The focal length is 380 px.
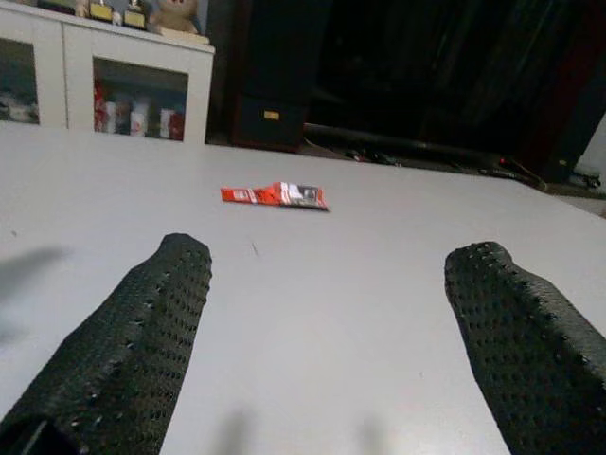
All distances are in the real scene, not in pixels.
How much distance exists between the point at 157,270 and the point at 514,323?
0.237ft

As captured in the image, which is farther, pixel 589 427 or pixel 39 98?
pixel 39 98

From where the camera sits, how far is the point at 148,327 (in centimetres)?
6.6

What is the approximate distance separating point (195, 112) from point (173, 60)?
14.2 cm

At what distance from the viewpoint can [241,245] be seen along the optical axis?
0.380m

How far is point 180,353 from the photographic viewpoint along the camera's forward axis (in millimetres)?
82

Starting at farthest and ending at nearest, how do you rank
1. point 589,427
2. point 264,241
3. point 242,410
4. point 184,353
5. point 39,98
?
point 39,98 → point 264,241 → point 242,410 → point 184,353 → point 589,427

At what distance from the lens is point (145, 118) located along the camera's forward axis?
3.593 ft

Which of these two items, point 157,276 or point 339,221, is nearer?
point 157,276

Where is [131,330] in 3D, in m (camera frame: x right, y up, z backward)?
(-0.027, -0.017, -0.063)

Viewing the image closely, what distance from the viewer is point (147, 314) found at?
2.61 inches

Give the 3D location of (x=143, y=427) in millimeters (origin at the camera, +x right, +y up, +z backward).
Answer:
(-26, -34, -64)

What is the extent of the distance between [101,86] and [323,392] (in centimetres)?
104.6

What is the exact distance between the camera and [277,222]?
45.0 centimetres

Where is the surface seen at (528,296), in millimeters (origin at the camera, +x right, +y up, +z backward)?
(44, -14, -73)

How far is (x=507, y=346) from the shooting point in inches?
3.00

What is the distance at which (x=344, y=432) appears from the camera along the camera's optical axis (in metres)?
0.207

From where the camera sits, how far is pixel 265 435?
7.65 inches

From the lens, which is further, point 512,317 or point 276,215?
point 276,215

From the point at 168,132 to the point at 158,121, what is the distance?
3.8cm

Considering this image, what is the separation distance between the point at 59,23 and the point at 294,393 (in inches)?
40.78

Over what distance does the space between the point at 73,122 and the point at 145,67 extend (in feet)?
0.766

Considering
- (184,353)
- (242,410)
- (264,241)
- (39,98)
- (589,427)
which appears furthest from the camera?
(39,98)
